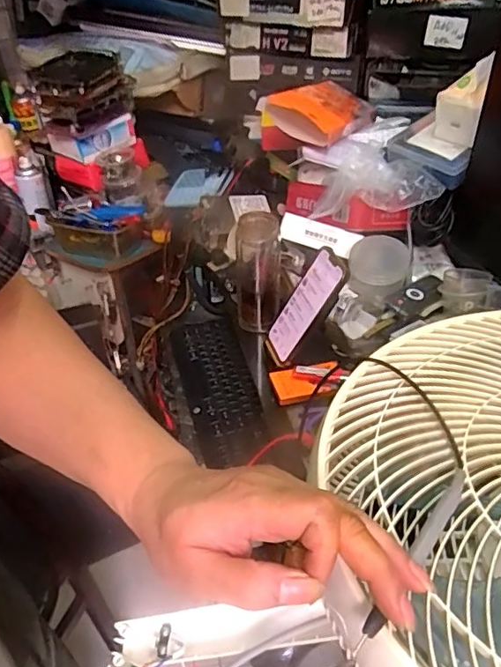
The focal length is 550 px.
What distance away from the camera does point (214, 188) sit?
115.3cm

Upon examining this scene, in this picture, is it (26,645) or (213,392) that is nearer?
(26,645)

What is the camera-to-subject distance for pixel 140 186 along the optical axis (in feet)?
3.898

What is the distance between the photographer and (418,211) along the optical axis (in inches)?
34.27

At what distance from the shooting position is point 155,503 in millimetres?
307

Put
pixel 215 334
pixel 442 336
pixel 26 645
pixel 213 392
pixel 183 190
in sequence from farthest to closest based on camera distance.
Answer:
pixel 183 190 → pixel 215 334 → pixel 213 392 → pixel 26 645 → pixel 442 336

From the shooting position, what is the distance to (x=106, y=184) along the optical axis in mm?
1145

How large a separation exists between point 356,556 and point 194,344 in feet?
2.628

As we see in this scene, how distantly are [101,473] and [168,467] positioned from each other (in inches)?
1.66

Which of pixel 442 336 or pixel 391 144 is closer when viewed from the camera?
pixel 442 336

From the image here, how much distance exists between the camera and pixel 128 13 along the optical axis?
1.263 metres

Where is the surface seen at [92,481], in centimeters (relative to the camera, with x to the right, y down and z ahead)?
(-10.1, 9.7, 34.4)

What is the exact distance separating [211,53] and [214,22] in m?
0.066

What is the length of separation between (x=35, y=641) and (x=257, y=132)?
995 mm

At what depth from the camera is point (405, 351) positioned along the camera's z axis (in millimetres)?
452

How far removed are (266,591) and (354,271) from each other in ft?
2.036

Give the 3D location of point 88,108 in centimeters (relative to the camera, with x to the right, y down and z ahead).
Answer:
(-29.3, -39.9, 104.9)

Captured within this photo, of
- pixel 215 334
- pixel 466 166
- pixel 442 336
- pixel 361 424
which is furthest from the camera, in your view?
pixel 215 334

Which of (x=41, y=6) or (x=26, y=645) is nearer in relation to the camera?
(x=26, y=645)

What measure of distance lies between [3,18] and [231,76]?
566 millimetres

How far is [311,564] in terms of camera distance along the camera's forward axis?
25.4 centimetres

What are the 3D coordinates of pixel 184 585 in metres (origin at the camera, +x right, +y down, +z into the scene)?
(-0.034, 0.134, 0.275)

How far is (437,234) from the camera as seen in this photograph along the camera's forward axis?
0.853m
